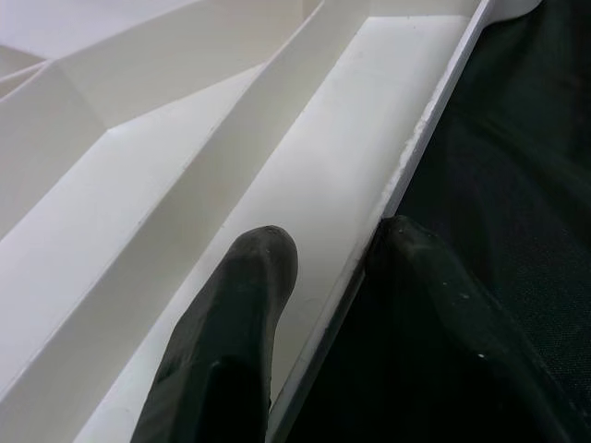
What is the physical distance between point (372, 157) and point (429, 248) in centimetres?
6.9

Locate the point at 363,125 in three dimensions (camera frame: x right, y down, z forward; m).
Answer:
(0.027, -0.039, 0.156)

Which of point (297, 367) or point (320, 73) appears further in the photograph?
point (320, 73)

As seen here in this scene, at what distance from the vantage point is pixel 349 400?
81mm

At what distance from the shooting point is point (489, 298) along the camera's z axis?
0.072 meters

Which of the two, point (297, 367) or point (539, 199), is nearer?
point (297, 367)

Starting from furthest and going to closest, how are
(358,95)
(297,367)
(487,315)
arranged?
(358,95) → (297,367) → (487,315)

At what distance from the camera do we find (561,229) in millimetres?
106

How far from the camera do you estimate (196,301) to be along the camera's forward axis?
71 millimetres

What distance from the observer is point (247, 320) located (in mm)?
60

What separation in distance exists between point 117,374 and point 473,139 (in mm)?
139

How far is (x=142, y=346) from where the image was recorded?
0.118m

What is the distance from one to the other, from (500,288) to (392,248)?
0.033 metres

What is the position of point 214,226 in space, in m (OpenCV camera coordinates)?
(-0.031, 0.002, 0.139)

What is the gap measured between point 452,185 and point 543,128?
0.044 m

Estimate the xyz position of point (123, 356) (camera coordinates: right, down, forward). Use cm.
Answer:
(-5.4, 4.2, 11.5)

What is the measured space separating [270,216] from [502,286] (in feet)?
0.259

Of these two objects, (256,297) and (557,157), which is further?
(557,157)

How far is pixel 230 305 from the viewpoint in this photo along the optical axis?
6.3cm

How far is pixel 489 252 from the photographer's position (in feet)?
0.337

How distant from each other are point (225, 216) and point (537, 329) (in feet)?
0.343

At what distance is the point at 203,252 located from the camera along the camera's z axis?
0.136 metres

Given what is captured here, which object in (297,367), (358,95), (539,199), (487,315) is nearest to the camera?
(487,315)
